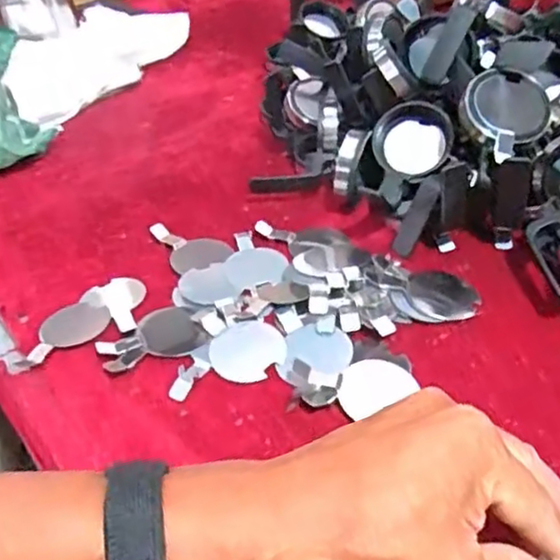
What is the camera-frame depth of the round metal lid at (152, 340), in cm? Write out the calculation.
Opposite edges: (97, 353), (201, 325)
Real size across the view: about 8.4 cm
Size in the image = sqrt((201 - 97)^2 + (353 - 325)^2) = 108 px
Focal length: about 660 px
Depth = focal length * real size / size in the image = 660 * 8.4 / 108 = 51.3 cm
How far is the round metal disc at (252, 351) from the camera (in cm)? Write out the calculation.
Opposite edges: (208, 351), (286, 351)
Real size across the view: about 5.8 cm
Size in the image = 286 - 208 = 78 px
Depth = focal length * real size / size in the image = 660 * 5.8 / 78 = 49.1 cm
